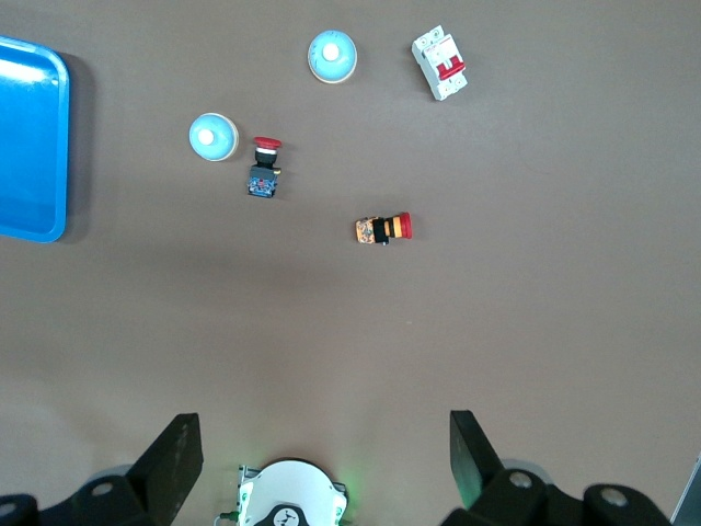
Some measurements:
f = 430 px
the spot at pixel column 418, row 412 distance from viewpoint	69.9 cm
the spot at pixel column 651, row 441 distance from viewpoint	70.1 cm
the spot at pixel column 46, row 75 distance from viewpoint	57.0 cm
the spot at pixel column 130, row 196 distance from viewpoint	61.4 cm
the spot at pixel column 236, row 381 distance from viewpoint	69.3 cm
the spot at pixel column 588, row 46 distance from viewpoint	54.5 cm
